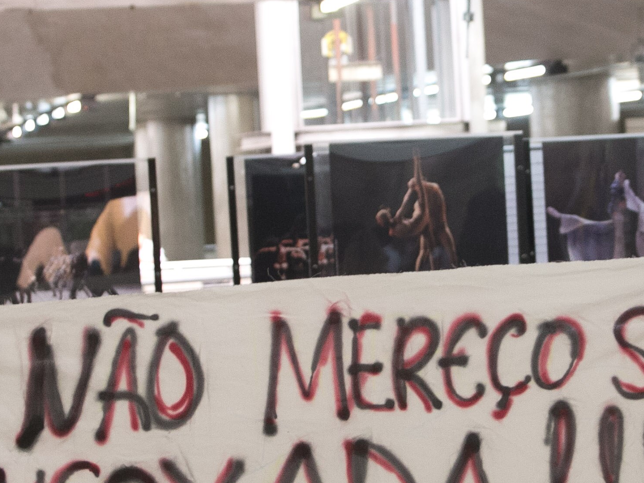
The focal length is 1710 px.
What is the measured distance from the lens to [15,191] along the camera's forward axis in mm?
11915

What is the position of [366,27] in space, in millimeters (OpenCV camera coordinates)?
(583, -2791, 22269)

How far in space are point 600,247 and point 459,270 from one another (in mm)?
7661

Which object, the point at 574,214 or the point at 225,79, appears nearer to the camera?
the point at 574,214

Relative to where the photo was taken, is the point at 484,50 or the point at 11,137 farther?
the point at 11,137

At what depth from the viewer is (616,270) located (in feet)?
17.8

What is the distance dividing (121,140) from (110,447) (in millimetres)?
43397

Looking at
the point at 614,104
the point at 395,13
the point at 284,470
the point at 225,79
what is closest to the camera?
the point at 284,470

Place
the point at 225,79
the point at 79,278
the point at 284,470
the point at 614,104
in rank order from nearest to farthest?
the point at 284,470 → the point at 79,278 → the point at 225,79 → the point at 614,104

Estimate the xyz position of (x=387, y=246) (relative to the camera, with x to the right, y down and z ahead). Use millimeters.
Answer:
(484, 34, 12590)

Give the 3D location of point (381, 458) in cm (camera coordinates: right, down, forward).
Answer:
(19, 68, 540)

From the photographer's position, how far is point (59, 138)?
151ft

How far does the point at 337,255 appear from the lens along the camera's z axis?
12561 mm

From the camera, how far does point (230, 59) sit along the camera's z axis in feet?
90.8

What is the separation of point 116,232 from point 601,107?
28.1 meters

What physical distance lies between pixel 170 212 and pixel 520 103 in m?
10.3

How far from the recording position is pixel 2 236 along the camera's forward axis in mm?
11916

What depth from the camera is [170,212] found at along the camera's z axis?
1573 inches

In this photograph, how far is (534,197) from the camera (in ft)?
42.6

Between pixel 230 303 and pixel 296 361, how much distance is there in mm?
278

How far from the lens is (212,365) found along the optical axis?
17.7 ft

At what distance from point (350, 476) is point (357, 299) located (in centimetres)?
56

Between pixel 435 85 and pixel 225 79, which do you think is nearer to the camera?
pixel 435 85
